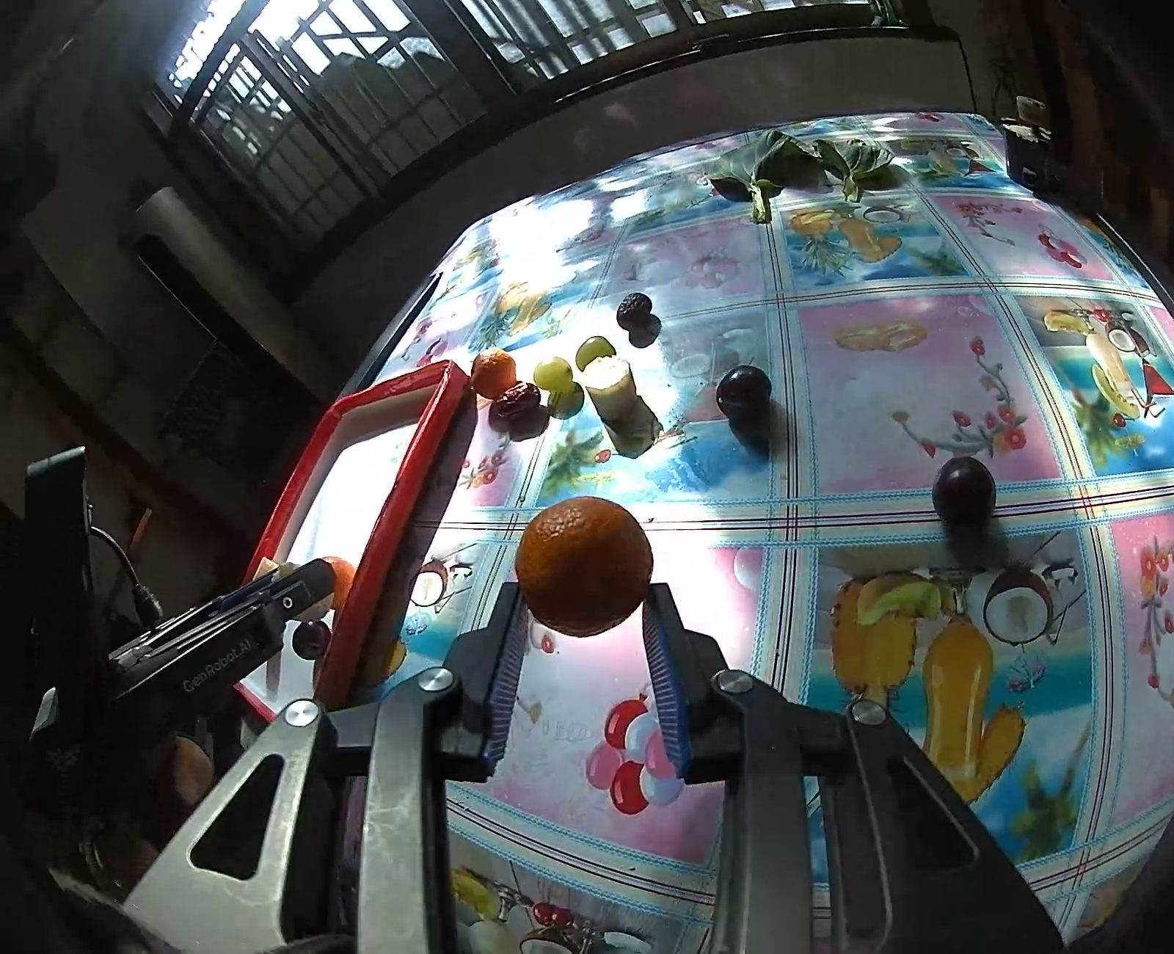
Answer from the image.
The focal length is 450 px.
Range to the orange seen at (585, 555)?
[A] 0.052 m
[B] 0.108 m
B

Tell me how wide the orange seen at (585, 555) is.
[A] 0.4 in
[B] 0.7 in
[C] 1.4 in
C

